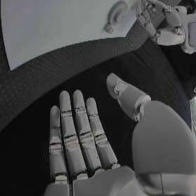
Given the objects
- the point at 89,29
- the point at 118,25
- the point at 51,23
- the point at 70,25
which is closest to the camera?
the point at 51,23

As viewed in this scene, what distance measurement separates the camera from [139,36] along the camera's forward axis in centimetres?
50.0

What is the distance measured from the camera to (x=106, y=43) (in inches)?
13.13

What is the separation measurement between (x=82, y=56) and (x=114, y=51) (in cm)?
20.9

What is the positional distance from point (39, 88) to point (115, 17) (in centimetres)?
24.4

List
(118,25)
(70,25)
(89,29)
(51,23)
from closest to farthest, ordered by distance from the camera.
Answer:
(51,23) → (70,25) → (89,29) → (118,25)

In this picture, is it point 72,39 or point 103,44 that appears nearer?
point 72,39

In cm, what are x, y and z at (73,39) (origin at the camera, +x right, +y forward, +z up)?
(-5.9, 20.4, 10.7)

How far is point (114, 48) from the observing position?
0.411 metres

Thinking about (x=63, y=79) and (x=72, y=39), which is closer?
(x=72, y=39)

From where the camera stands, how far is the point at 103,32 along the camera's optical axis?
0.840 ft

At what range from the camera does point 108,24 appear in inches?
9.17

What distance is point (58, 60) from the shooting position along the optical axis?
22.4 centimetres

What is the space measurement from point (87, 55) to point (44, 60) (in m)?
0.147

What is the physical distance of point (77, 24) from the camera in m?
0.180

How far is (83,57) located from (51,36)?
14.9 centimetres

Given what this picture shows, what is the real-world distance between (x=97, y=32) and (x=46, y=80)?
166mm

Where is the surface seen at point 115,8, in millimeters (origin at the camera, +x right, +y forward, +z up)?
(33, 194, 176)

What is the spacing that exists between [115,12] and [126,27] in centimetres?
13.9

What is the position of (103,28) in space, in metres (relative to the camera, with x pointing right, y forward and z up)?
(0.008, 0.243, 0.156)

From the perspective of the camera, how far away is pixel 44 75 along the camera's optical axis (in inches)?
8.66

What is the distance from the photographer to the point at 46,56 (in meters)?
0.186

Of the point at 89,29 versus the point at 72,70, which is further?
the point at 72,70
